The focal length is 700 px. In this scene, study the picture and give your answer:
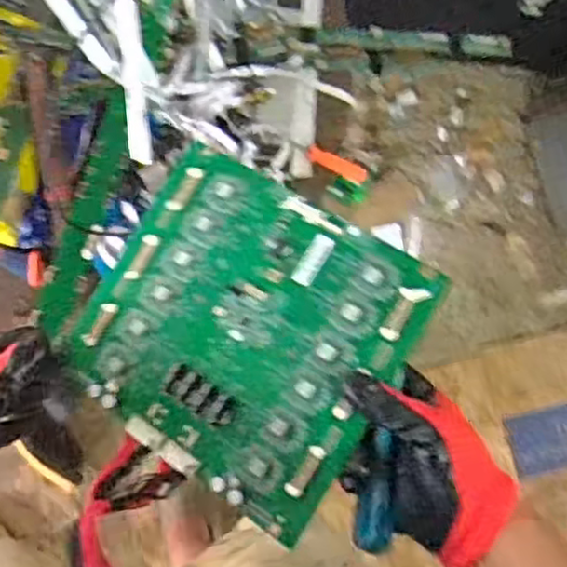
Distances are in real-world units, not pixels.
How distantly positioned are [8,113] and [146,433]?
1.295 ft

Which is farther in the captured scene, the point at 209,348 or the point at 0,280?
the point at 0,280

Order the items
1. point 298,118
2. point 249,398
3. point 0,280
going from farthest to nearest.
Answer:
point 298,118
point 0,280
point 249,398

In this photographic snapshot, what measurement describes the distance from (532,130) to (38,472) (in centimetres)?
113.1

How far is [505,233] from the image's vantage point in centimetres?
144.2

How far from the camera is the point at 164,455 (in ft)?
1.716

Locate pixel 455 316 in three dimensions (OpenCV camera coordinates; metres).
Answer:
(0.320, 0.056, 1.406)

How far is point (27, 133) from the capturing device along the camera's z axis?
2.373ft

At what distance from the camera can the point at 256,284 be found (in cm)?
54.0

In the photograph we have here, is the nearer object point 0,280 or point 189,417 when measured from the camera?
point 189,417

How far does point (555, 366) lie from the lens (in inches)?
56.15

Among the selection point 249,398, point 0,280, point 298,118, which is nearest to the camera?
point 249,398

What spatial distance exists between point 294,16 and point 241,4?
0.358 ft

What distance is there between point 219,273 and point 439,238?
3.093ft

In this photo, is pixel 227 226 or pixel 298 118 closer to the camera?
pixel 227 226

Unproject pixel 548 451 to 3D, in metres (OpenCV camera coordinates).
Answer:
(0.484, 0.303, 1.427)

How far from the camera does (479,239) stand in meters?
1.438

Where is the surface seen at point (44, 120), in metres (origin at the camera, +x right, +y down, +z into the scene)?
(-0.257, -0.175, 0.719)

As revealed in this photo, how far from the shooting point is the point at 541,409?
1.425 metres

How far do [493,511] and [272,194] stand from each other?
26.3cm

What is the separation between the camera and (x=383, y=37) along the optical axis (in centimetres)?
93.0

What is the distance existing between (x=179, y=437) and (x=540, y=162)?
1.147 m

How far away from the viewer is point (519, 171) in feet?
4.814
